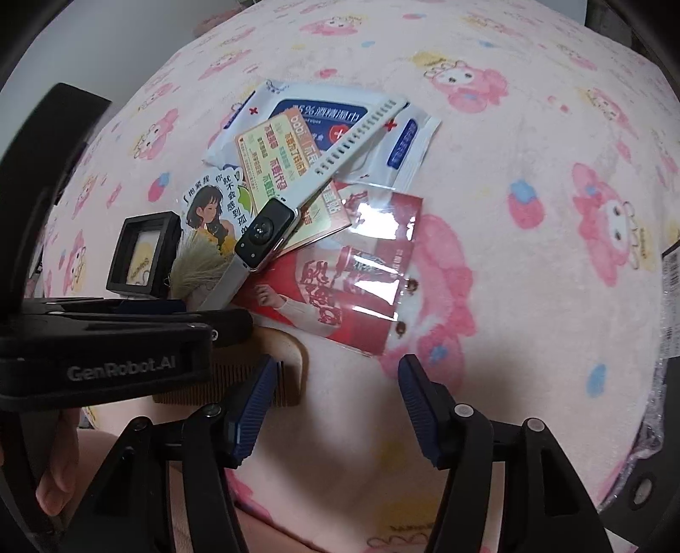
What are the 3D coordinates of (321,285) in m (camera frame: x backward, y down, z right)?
(-0.139, -0.003, -0.008)

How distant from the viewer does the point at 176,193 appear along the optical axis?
0.181m

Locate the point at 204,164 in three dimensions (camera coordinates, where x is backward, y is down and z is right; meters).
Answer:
(-0.176, -0.103, -0.107)

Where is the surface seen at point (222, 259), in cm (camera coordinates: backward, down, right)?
(-15.3, -2.0, -7.1)

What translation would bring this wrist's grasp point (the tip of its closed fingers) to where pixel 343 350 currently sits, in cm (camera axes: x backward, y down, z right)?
(-0.2, -0.7, 0.3)

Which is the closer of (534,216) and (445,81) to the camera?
(534,216)

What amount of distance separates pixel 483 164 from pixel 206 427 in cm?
18.9

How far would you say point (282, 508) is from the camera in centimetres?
12.0

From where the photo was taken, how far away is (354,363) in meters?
0.128

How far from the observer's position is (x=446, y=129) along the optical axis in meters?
0.143

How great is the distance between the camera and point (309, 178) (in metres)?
0.146

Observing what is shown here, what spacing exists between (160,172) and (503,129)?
0.980 feet

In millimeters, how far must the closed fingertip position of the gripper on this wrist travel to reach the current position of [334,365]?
3

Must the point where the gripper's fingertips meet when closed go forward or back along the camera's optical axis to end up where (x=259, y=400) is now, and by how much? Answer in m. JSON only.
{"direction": "back", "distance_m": 0.045}

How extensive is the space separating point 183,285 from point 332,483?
15.6cm

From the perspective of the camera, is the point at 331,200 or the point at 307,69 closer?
the point at 331,200

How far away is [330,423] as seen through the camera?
12.4 cm

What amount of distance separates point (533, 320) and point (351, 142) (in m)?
0.146

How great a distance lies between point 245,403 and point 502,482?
0.135 meters

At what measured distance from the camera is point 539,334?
10.3 centimetres

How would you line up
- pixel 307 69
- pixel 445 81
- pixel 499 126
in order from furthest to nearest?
pixel 307 69 > pixel 445 81 > pixel 499 126

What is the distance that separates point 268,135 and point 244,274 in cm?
10.1

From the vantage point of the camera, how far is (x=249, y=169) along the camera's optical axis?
0.519ft

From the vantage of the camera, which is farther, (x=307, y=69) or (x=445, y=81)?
(x=307, y=69)

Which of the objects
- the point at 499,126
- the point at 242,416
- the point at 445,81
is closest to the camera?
the point at 242,416

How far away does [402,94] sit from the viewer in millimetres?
159

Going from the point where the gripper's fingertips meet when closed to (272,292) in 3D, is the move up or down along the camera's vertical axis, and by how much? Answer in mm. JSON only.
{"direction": "up", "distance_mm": 36}
